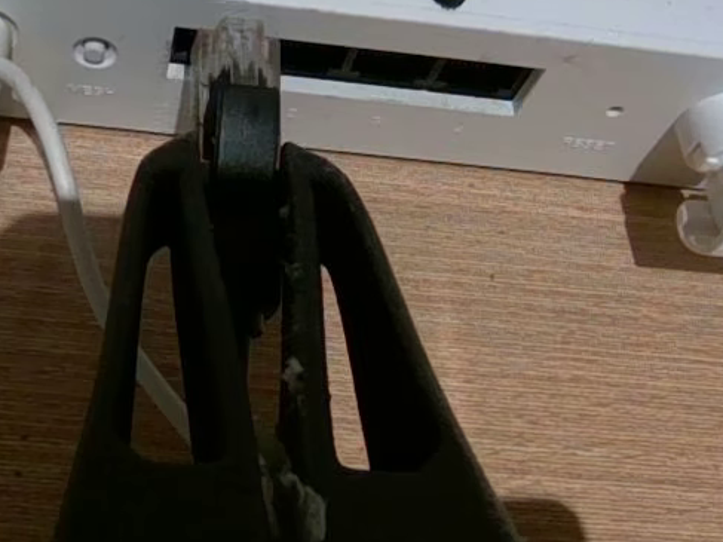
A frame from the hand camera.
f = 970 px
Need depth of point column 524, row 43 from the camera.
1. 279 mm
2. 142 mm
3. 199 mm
2.
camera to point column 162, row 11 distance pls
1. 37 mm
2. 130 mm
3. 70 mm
2.
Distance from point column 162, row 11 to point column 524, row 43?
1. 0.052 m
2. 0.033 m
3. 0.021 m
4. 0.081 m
1.
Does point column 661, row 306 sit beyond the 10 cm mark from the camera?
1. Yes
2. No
1.
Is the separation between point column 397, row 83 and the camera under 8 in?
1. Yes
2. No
1.
